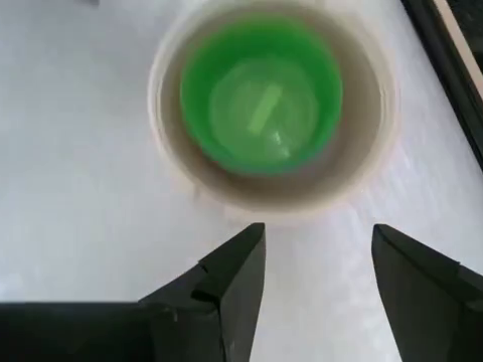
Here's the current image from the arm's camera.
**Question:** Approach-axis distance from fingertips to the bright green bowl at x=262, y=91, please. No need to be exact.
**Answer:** 7 inches.

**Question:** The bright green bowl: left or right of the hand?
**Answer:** Left.

